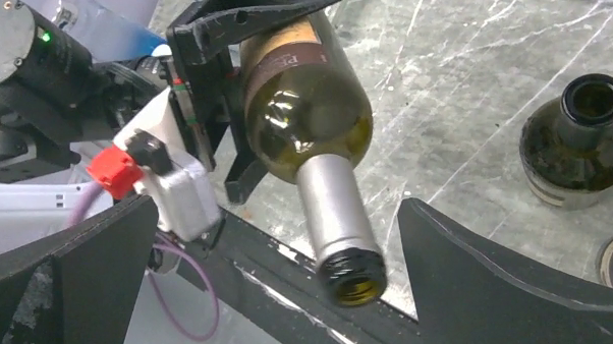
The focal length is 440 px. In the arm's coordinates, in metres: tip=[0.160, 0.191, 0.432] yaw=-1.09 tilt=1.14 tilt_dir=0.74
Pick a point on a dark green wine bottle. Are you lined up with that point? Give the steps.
Dark green wine bottle: at (578, 139)
Where the gripper would land, going straight down: (336, 212)
Error right in the image: about 0.102 m
Error up in the image: about 0.047 m
Image right, in the arm's axes = (cos(yaw), sin(yaw)) = (cos(-1.09), sin(-1.09)) = (0.462, -0.887)
Image up, in the arm's axes = (-sin(yaw), cos(yaw)) = (0.887, 0.462)
Move = error right * image right + error up * image up = 0.102 * (0.462, -0.887) + 0.047 * (0.887, 0.462) = (0.089, -0.069) m
Target = tip + move = (0.160, 0.191) + (0.089, -0.069) = (0.249, 0.122) m
Length of the move = sqrt(0.089^2 + (-0.069)^2) = 0.113 m
Lined up (within 0.02 m)? 0.113 >= 0.02, so no
